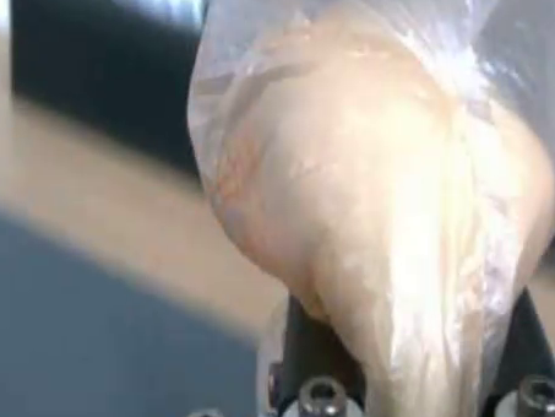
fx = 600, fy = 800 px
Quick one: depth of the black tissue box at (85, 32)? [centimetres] 53.1 cm.
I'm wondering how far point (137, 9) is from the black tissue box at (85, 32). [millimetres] 53 mm.
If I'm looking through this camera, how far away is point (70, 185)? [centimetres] 47.5 cm.
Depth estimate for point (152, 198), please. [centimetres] 48.6 cm.
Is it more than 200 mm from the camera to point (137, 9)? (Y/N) Y.
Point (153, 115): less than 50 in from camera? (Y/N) Y.
